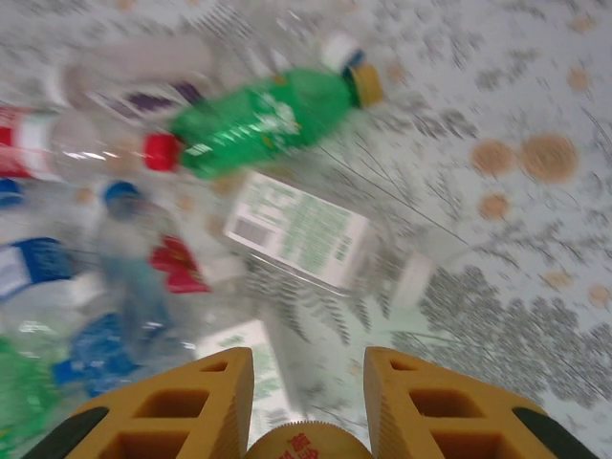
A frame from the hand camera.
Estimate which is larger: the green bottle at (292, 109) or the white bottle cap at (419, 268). The green bottle.
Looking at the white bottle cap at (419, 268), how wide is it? 18 mm.
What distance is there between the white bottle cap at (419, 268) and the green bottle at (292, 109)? 139 mm.
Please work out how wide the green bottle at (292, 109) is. 50 mm.
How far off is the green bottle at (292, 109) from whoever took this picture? 263 mm.
